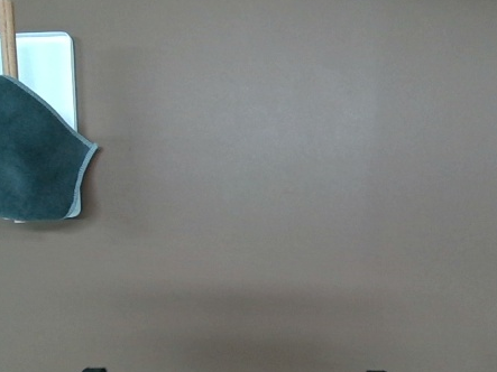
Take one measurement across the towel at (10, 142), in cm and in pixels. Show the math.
Real span ≈ 14.6 cm
Edges: (2, 217), (17, 81)
Span in pixels = sqrt((17 - 2)^2 + (217 - 81)^2) = 137 px
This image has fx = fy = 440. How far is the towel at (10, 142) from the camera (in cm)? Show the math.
Depth = focal length * real span / span in pixels = 440 * 14.6 / 137 = 46.9 cm
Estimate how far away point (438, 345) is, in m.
0.57
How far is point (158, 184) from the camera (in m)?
0.57
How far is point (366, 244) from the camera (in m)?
0.57
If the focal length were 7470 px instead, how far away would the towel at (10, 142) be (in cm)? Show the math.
Depth = focal length * real span / span in pixels = 7470 * 14.6 / 137 = 796.1 cm
